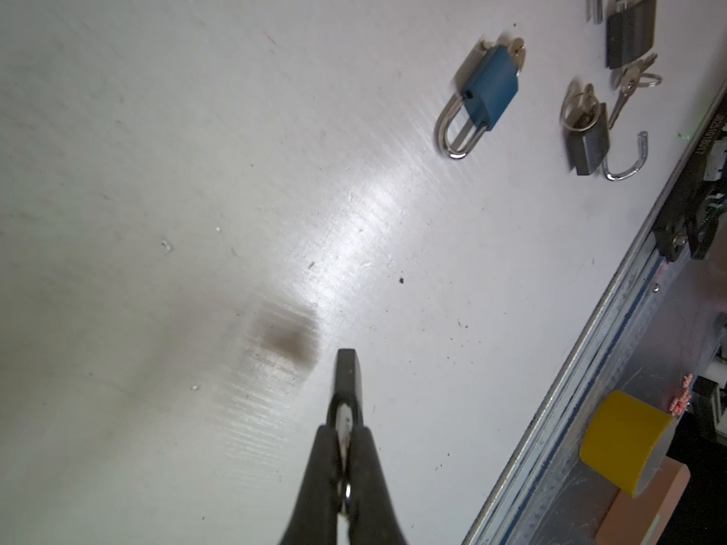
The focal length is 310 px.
> Guess how far pixel (49, 164) is from the lens. [inches] A rough figure will do. Tell me briefly.
Somewhere near 3 in.
> what is distance between pixel (245, 235) and pixel (360, 426)
[inches] A rough figure will do. Tell me briefly.
roughly 3 in
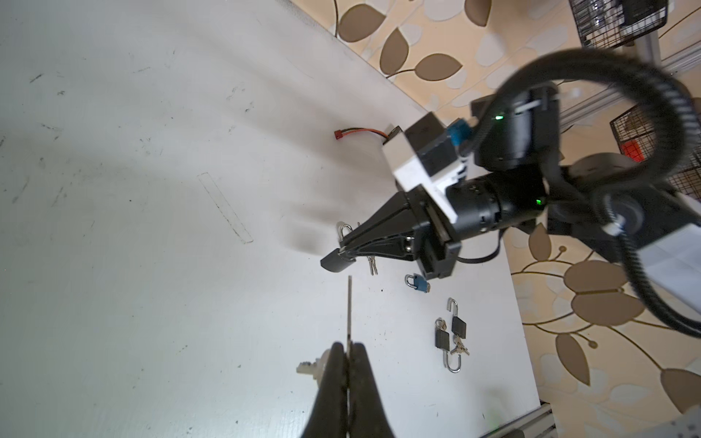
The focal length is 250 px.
> Guess how far pixel (166, 177) is from the lens. [inches] A rough figure will do. Tell me briefly.
Somewhere near 10 in.
> what is distance between pixel (601, 366) and pixel (275, 80)
[inches] A rough figure will do. Tell me briefly.
roughly 37 in
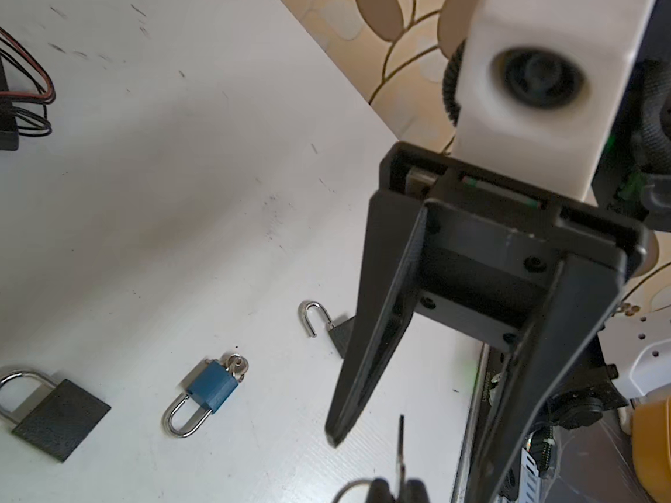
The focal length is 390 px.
> Guess how far pixel (41, 432) is from the lens. [inches] A rough figure will do. Tell me briefly.
Somewhere near 9 in.
> what is distance between pixel (347, 374) and pixel (578, 203)
[inches] A rough figure will do. Tell me briefly.
roughly 4 in
